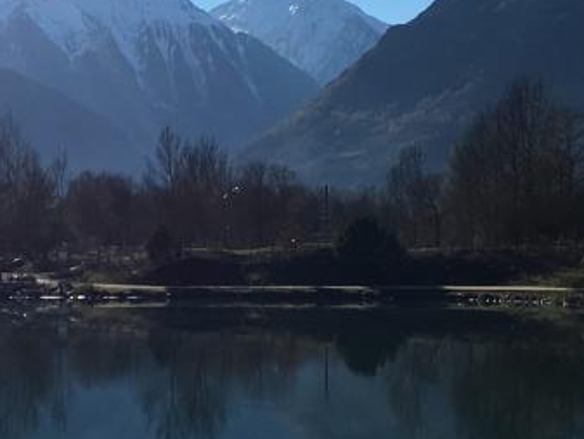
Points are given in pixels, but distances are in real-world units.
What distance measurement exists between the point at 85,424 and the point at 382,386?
443 inches

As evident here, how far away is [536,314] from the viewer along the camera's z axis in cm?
7132

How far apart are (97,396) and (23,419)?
16.9 ft

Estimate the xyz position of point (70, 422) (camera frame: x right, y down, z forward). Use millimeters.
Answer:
(-5456, 5018, 29339)

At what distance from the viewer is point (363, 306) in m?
80.9

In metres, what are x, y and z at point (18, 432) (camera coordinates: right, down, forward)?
(-6.27, 4.92, 27.14)

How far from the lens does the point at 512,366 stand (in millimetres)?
42428

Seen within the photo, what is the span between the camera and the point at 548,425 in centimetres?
2910

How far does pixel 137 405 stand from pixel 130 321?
106 ft

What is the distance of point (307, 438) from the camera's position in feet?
90.6

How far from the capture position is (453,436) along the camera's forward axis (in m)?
28.1

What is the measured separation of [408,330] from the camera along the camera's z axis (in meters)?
60.6

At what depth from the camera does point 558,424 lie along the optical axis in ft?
96.2

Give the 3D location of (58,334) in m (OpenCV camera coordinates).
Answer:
(-10.84, 5.32, 55.30)

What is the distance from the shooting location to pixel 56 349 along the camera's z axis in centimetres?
4741
